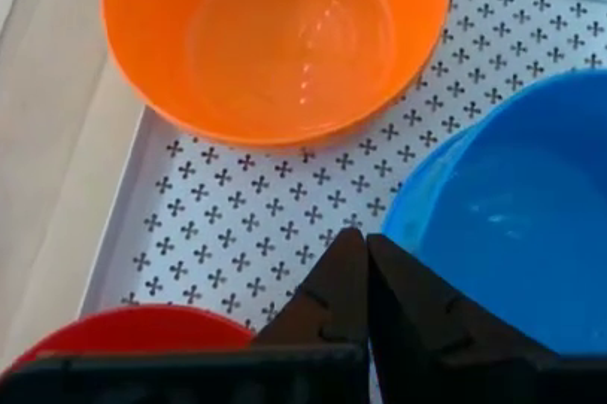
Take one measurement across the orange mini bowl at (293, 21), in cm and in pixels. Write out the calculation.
Real size ≈ 11.4 cm
Opposite edges: (105, 21), (443, 21)
Apparent size = 443 - 105 = 338 px
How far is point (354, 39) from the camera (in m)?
0.21
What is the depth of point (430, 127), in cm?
20.1
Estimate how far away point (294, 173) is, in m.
0.20
